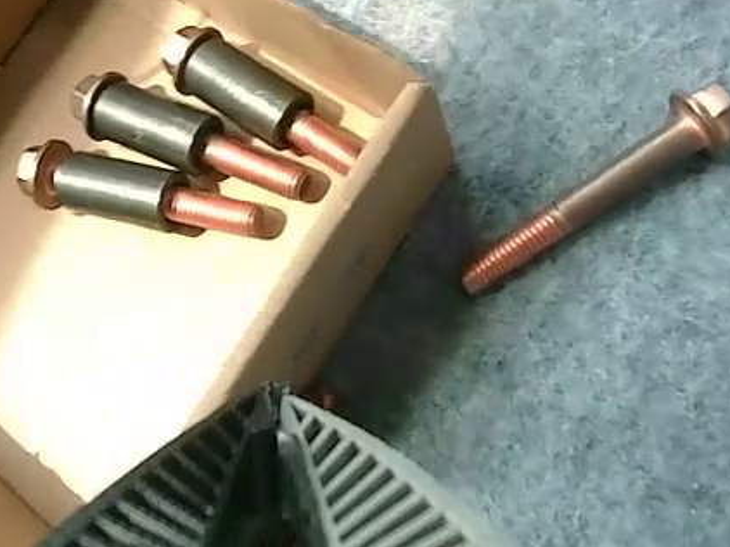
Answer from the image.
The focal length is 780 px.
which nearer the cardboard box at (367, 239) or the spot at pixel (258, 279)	the cardboard box at (367, 239)
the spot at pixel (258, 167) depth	8.4 inches
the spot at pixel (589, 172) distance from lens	8.0 inches
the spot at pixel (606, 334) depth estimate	7.7 inches
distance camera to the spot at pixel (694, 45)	8.0 inches
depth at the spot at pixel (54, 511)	8.7 inches
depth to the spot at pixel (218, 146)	8.5 inches
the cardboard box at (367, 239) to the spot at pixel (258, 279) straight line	1.8 inches
